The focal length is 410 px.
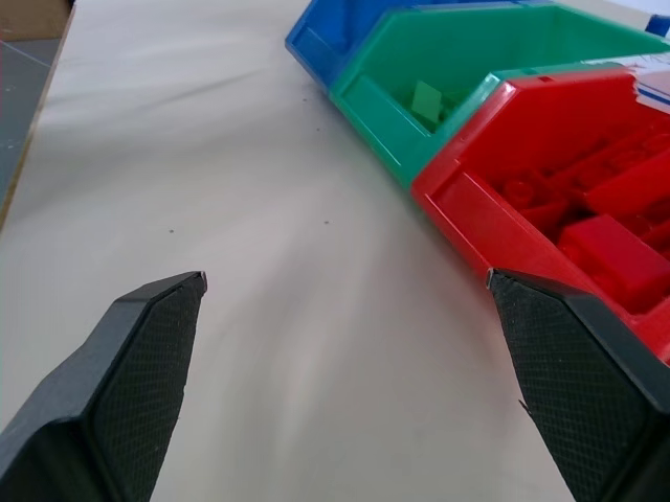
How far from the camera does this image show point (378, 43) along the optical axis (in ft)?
0.864

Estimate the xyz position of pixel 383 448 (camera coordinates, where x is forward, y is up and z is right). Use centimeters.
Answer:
(14.1, -6.8, 1.9)

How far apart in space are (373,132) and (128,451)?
21.2 centimetres

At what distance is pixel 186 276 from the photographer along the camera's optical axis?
9.8cm

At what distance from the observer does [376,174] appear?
0.265m

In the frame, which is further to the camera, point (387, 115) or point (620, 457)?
point (387, 115)

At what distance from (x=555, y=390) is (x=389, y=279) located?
125 mm

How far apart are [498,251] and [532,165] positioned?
0.219ft

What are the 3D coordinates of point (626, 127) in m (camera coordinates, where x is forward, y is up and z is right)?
(0.220, 0.066, 0.160)

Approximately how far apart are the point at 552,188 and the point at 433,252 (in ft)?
0.205

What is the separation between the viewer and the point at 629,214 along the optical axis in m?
0.183

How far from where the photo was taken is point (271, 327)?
0.178 m

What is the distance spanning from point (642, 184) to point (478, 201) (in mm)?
72

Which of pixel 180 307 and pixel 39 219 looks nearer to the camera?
pixel 180 307

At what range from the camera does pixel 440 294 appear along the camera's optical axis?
7.54 inches

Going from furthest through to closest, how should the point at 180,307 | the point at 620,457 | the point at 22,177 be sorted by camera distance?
1. the point at 22,177
2. the point at 180,307
3. the point at 620,457

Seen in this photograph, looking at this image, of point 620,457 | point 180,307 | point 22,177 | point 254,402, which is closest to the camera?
point 620,457

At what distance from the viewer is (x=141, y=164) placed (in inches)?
10.76

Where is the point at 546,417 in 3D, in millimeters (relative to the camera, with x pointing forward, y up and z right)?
(78, -32, 41)

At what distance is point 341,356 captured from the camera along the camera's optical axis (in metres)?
0.168

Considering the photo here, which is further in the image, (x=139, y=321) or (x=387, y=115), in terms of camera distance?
(x=387, y=115)

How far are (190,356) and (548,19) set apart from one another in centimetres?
34.9

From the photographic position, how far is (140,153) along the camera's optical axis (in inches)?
11.14
